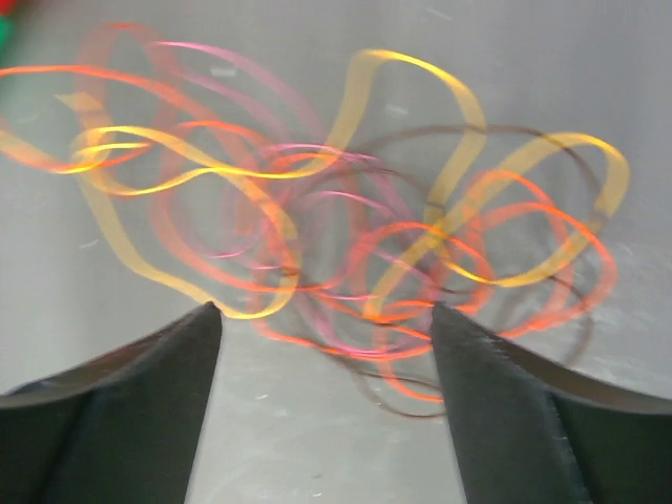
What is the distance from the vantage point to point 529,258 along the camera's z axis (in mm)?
217

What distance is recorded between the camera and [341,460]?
0.847 ft

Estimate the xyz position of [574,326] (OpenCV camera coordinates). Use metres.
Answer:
(0.126, 0.037, 0.214)

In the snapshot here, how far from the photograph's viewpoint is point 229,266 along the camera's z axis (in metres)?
0.266

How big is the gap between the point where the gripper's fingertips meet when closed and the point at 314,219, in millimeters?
107

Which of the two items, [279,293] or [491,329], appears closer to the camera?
[491,329]

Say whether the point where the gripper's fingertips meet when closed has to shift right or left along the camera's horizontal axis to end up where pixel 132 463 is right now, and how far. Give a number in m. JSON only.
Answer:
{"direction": "left", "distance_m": 0.037}

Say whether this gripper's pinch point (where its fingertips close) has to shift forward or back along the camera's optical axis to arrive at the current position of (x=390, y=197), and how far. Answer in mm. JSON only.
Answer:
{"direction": "forward", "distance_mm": 85}

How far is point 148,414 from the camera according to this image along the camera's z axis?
0.293ft

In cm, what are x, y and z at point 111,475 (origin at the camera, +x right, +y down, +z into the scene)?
(-4.1, 4.0, 7.5)

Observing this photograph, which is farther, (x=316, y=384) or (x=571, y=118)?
(x=316, y=384)

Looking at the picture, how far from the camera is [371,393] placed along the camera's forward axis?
248 millimetres

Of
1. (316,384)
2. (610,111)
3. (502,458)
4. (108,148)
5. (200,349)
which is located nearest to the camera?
(502,458)

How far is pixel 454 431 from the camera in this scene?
4.79 inches

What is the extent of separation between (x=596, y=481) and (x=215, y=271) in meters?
0.241

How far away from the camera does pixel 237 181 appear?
25.9 cm

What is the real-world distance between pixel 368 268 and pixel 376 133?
0.252 ft

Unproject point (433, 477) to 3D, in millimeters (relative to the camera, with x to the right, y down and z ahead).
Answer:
(58, 132, 243)

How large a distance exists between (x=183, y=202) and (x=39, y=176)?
12.6 centimetres

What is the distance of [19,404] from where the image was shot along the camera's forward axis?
6.0 centimetres

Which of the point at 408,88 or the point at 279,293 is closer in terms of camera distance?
the point at 408,88

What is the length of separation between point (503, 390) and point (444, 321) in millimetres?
47

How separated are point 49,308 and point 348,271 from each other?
23.9 cm

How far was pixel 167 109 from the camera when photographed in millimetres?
268

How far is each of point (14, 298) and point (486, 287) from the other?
1.153ft

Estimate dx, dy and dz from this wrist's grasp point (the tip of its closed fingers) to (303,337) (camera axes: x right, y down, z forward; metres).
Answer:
(-0.016, 0.031, 0.108)

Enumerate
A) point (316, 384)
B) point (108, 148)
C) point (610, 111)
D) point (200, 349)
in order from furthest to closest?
point (108, 148) → point (316, 384) → point (610, 111) → point (200, 349)
